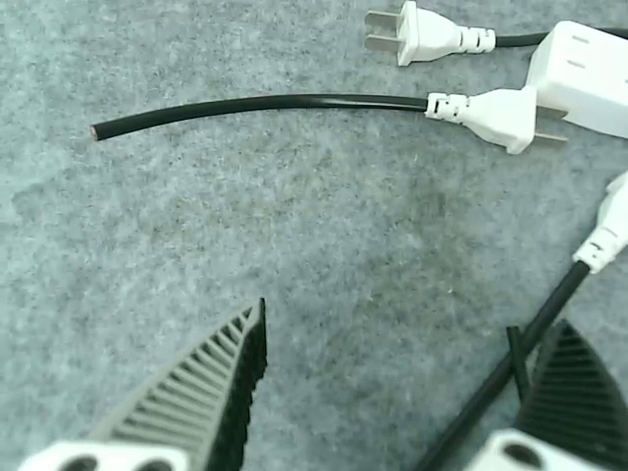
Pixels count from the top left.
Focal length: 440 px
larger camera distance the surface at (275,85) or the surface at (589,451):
The surface at (275,85)
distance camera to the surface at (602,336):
15 centimetres
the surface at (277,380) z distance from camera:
15 centimetres
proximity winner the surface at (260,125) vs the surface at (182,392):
The surface at (182,392)
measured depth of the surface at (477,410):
14 centimetres
